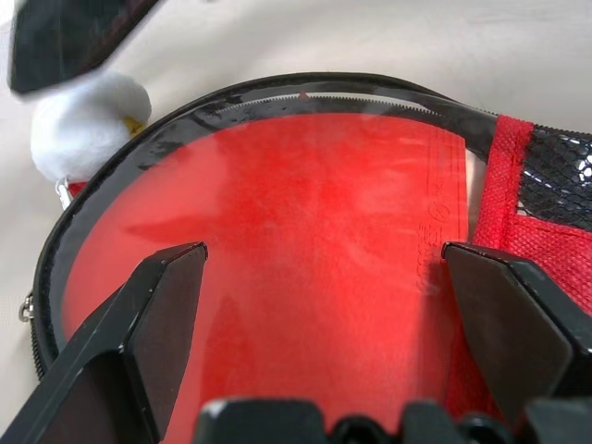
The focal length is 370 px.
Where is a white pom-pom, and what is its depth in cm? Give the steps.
Location: (79, 129)
Endpoints: (37, 167), (129, 77)
Apparent span = √((129 − 37)² + (167 − 77)²) = 129 px
Physical span ≈ 6.4 cm
Depth = focal length × physical span / apparent span = 370 × 6.4 / 129 = 18.4 cm
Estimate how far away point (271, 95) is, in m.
0.16
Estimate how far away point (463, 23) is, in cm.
23.2
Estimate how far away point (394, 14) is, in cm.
25.7
